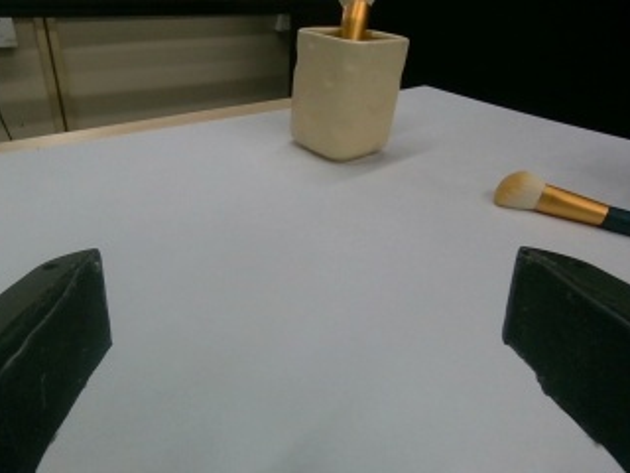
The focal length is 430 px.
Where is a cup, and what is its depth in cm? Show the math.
Pixel: (347, 91)
Opposite edges: (340, 161), (353, 41)
Apparent size = sqrt((353 - 340)^2 + (161 - 41)^2) = 121 px
Physical size ≈ 10.4 cm
Depth = focal length * physical size / apparent size = 430 * 10.4 / 121 = 37.0 cm
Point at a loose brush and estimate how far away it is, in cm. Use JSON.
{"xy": [581, 209], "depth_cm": 32.9}
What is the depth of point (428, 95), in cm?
65.0
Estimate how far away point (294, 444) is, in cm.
17.0
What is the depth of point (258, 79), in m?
1.861
